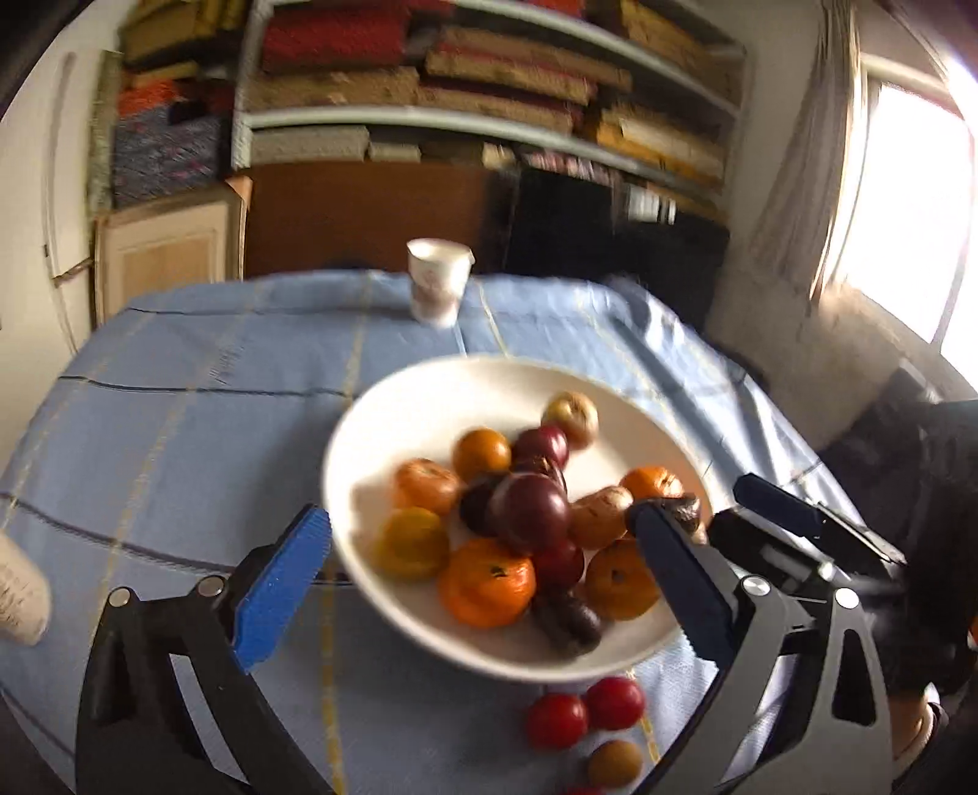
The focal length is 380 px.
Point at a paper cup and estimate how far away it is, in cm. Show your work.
Location: (437, 282)
Endpoints: (411, 283), (467, 283)
Size in pixels = 467 - 411 = 56 px
Actual size ≈ 6.2 cm
Distance = focal length · actual size / size in pixels = 380 · 6.2 / 56 = 42.1 cm
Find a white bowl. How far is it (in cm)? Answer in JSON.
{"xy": [367, 421], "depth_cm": 23.6}
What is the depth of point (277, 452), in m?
0.24
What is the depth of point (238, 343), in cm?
33.1
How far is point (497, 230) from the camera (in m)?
1.15
